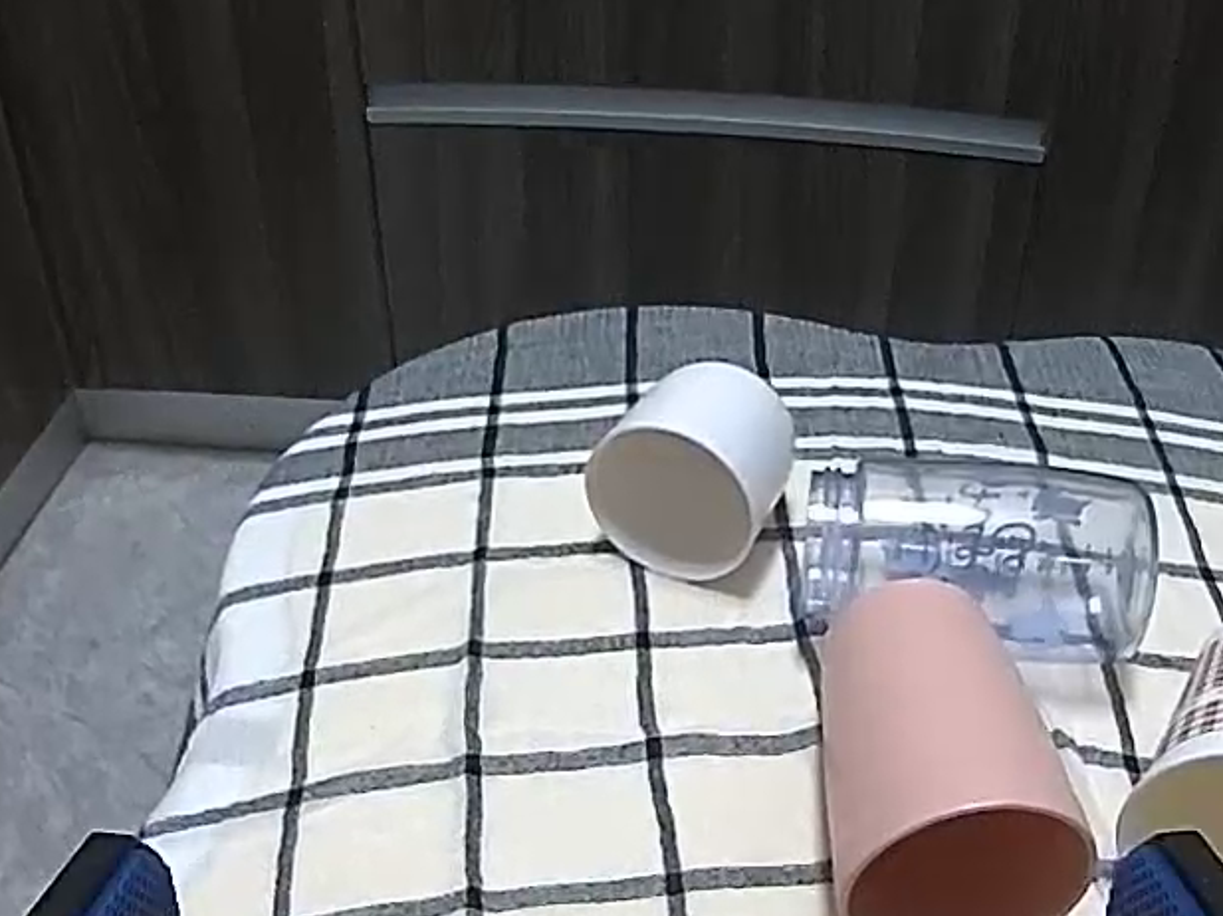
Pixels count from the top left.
**Question:** Tell which is farther away: the white cup located at <682, 482> or the pink cup located at <904, 688>.
a: the pink cup
b: the white cup
**Answer:** b

**Question:** Give me the width of the white cup located at <682, 482>, please.
a: 15.9 centimetres
b: 4.5 centimetres
c: 8.5 centimetres
**Answer:** c

**Question:** Any idea how far the pink cup located at <904, 688> is from the white cup located at <682, 482>?
a: 13.1 centimetres
b: 6.1 centimetres
c: 2.8 centimetres
d: 28.4 centimetres
**Answer:** a

